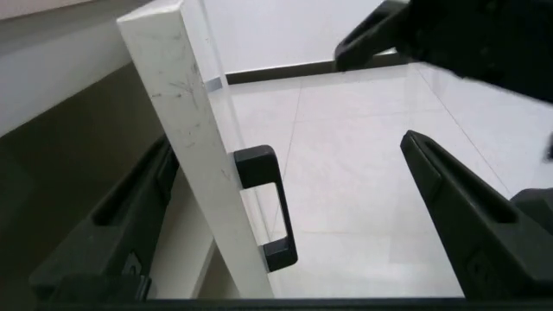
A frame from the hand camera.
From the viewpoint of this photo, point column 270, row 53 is 150.7 cm away.
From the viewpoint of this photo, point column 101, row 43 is 27.3 cm away.
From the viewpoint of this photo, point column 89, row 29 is 25.5 cm away.
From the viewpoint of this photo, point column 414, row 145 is 11.4 cm away.
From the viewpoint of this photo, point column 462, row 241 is 8.7 cm away.
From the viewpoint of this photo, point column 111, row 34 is 28.5 cm away.
